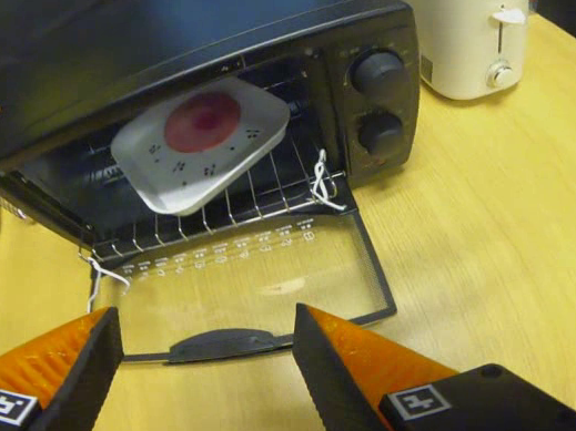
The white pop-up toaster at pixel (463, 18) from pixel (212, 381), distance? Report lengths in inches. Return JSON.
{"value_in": 16}
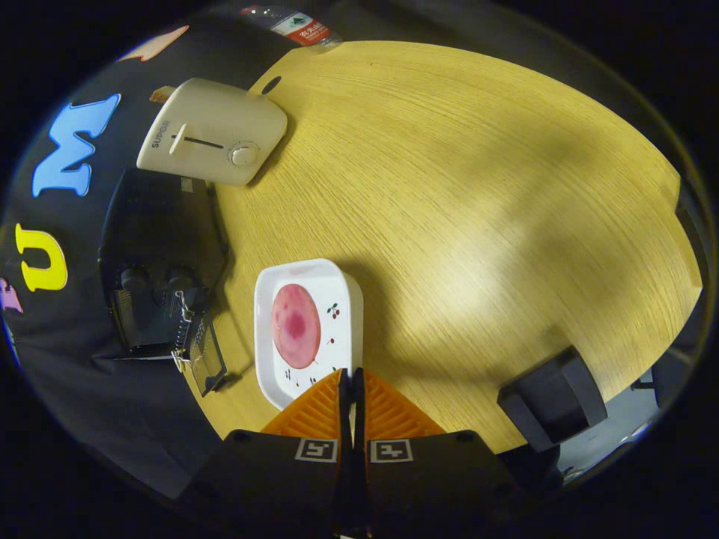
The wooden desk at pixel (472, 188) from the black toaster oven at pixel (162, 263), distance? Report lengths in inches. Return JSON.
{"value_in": 13}
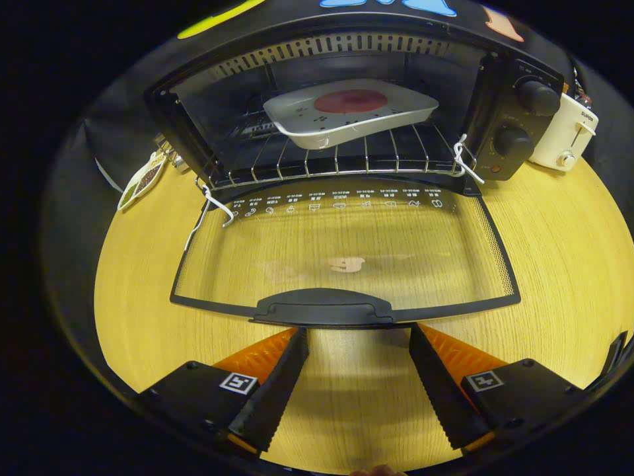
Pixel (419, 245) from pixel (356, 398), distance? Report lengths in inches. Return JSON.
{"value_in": 6}
